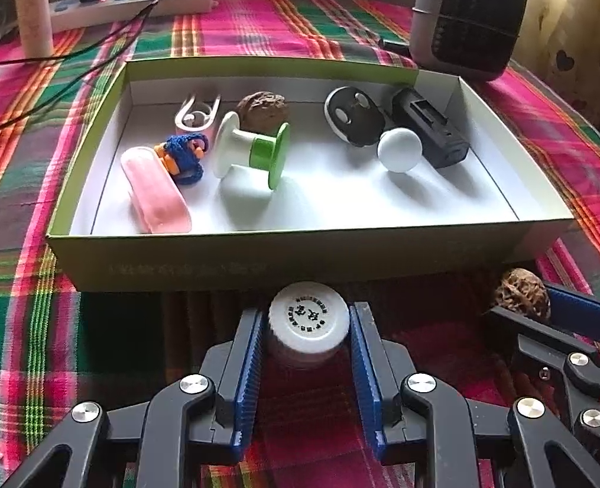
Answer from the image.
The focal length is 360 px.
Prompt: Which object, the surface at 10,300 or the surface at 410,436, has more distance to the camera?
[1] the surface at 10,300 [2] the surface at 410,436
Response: [1] the surface at 10,300

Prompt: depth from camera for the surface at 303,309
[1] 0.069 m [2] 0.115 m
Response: [2] 0.115 m

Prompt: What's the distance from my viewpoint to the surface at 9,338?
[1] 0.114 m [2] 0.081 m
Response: [1] 0.114 m

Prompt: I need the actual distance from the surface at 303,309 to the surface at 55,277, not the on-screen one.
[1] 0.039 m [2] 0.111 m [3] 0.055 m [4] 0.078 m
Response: [2] 0.111 m

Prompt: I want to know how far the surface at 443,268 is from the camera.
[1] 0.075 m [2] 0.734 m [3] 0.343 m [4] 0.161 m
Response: [4] 0.161 m

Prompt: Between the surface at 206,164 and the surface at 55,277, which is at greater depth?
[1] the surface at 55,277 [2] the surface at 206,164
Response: [2] the surface at 206,164

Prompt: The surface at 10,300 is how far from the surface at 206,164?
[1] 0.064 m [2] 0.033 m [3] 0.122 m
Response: [3] 0.122 m

